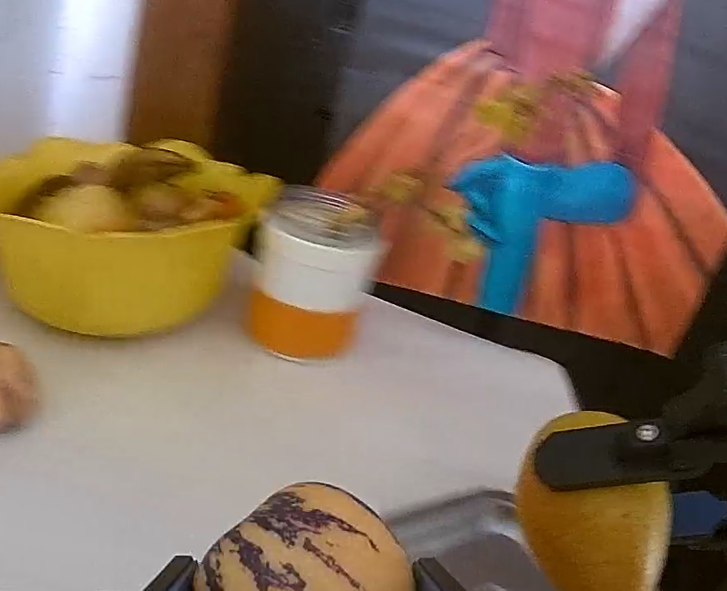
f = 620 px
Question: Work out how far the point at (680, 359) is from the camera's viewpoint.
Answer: around 89.7 cm

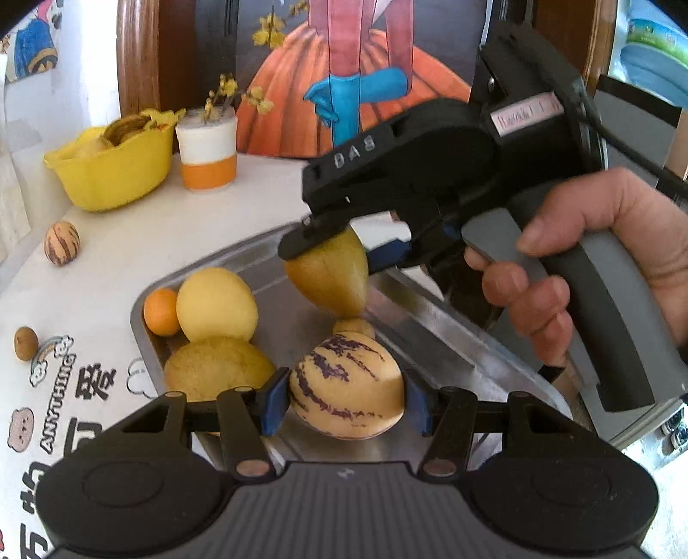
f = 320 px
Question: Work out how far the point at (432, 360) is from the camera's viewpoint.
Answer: around 21.6 cm

